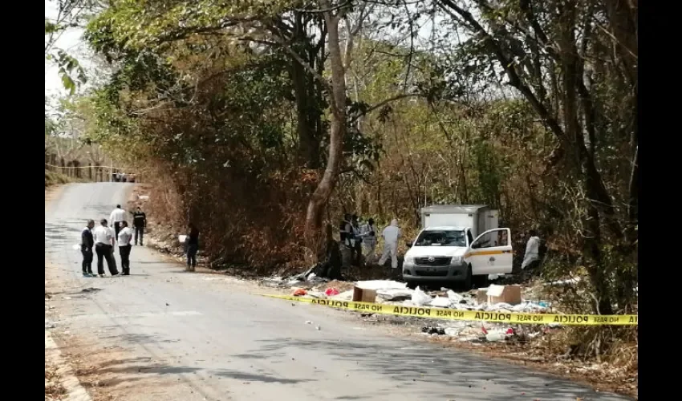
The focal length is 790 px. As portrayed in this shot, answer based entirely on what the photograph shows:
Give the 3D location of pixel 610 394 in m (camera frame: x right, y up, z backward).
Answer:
(3.21, -2.32, -9.45)

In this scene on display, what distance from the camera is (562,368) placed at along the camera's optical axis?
11.5 m

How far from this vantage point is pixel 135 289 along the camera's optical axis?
780 inches

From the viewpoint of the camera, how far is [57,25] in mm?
9398

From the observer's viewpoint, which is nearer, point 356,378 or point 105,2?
point 356,378

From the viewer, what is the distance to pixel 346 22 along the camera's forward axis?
2903 cm

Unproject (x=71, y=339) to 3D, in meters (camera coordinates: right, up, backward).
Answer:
(-4.57, -2.36, -13.48)

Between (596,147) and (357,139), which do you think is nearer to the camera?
(596,147)

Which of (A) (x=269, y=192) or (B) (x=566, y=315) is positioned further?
(A) (x=269, y=192)

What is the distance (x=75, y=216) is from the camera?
136 ft

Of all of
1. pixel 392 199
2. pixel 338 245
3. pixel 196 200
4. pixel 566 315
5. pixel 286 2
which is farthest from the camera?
pixel 392 199

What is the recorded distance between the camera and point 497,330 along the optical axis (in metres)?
14.4

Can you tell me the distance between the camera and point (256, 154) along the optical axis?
2734 cm

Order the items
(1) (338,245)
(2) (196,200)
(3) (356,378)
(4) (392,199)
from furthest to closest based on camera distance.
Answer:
(4) (392,199) > (2) (196,200) > (1) (338,245) > (3) (356,378)

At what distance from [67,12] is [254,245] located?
17190 millimetres

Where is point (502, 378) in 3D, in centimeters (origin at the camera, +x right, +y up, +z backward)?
(211, -232, -1034)

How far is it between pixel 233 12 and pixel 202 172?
9.84m

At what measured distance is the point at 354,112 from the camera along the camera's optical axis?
24.6m

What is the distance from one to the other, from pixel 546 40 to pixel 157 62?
633 inches

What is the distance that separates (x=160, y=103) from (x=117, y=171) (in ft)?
142

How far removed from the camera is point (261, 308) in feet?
56.1

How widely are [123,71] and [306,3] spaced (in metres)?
9.35

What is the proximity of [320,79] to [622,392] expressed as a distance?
15788mm
